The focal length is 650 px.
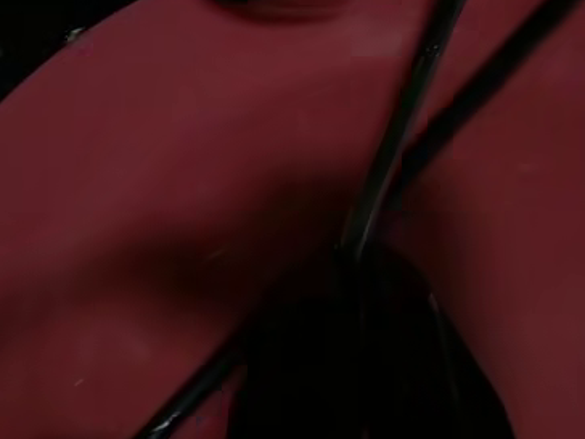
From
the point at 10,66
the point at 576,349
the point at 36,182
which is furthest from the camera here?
the point at 10,66

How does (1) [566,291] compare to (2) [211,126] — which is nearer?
(1) [566,291]

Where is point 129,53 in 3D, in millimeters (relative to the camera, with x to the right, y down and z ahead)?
(-43, -43, 166)

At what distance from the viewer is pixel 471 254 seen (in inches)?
5.34

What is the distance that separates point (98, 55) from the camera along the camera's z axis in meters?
0.16

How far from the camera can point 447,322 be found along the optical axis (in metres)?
0.08

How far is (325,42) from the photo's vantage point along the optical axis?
0.567ft

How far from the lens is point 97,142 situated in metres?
0.16

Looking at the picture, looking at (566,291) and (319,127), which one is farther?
(319,127)

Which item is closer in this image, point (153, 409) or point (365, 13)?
point (153, 409)

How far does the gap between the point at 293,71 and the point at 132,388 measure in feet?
0.29

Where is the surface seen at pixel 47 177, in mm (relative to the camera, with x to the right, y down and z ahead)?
(-59, -10, 154)

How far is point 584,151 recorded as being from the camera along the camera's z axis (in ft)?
0.47

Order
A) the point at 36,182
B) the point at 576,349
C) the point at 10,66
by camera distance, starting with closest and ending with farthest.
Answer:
the point at 576,349, the point at 36,182, the point at 10,66

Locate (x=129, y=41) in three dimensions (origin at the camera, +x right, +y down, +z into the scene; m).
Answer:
(-0.043, -0.047, 0.166)

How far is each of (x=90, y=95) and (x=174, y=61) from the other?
0.02 m

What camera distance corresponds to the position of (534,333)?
127 mm

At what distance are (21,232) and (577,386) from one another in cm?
12.3

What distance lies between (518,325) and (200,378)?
6.5cm

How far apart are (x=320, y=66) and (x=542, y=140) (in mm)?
61

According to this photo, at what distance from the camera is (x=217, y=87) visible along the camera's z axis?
0.17 m

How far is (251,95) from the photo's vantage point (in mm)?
170

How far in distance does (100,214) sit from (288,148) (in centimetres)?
4.9
